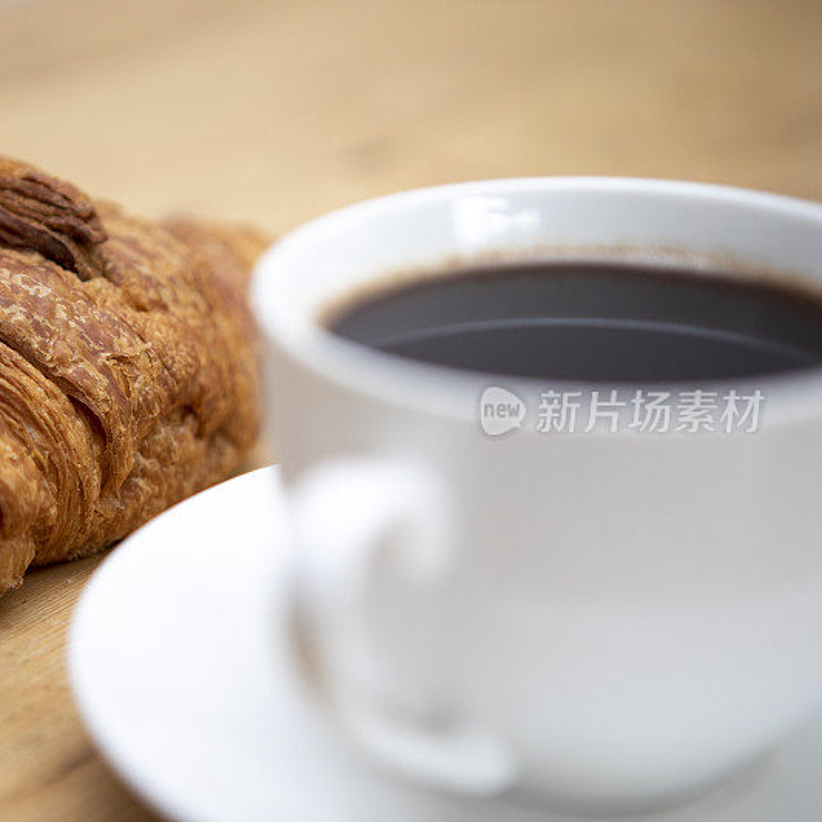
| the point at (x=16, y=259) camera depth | 40.5 cm |
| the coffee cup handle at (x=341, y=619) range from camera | 27.9 cm |
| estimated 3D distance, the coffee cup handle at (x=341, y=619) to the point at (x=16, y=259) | 14.8 cm |
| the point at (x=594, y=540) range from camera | 27.7 cm |
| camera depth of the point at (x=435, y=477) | 27.9 cm |
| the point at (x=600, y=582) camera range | 27.9 cm |
